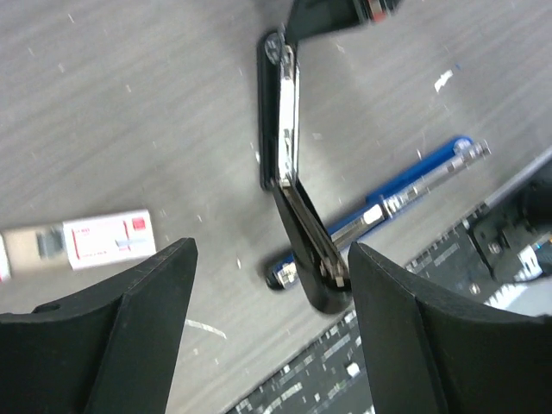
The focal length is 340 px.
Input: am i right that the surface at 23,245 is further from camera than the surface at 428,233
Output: nope
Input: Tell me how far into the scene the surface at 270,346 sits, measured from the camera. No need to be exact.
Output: 343 mm
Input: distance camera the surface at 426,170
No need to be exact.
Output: 371 mm
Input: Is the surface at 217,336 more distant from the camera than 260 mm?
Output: yep
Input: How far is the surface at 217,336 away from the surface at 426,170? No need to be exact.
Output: 281 mm
